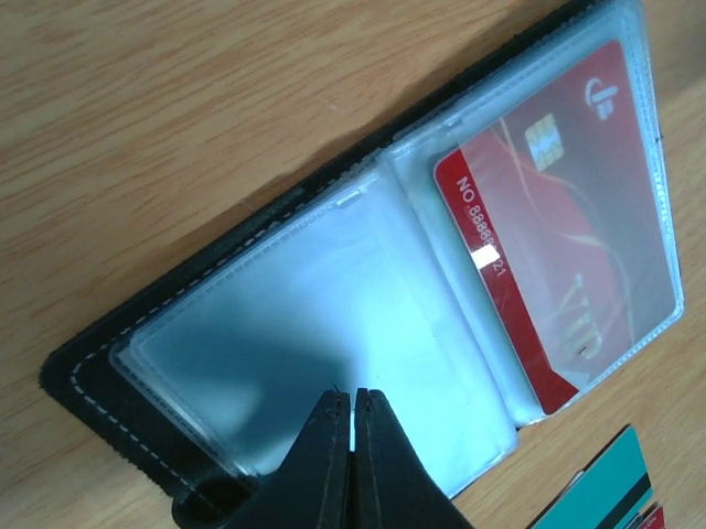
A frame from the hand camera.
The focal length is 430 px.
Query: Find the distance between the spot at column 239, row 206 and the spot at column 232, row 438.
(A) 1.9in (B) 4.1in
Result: A
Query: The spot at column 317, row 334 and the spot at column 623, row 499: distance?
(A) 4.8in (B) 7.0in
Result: B
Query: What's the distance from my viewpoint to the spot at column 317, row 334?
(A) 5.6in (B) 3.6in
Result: B
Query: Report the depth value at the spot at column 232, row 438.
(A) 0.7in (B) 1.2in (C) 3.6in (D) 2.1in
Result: C
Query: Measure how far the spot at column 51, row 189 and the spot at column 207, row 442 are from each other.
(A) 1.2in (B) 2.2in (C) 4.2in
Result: B
